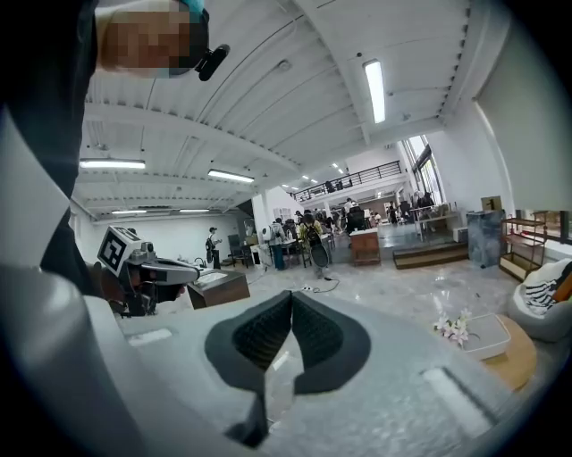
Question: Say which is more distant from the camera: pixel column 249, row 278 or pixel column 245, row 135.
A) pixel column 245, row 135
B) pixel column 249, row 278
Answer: B) pixel column 249, row 278

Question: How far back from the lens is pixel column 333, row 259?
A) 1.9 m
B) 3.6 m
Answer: B) 3.6 m

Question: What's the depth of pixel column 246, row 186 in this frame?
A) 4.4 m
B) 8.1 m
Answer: A) 4.4 m

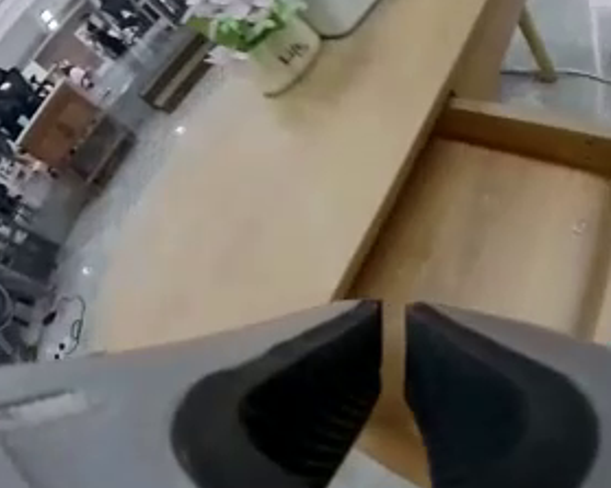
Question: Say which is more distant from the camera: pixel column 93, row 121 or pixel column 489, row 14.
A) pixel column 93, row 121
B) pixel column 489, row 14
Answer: A) pixel column 93, row 121

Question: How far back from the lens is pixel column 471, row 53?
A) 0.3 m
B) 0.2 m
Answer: A) 0.3 m

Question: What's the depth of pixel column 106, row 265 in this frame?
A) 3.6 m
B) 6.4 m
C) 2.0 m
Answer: C) 2.0 m

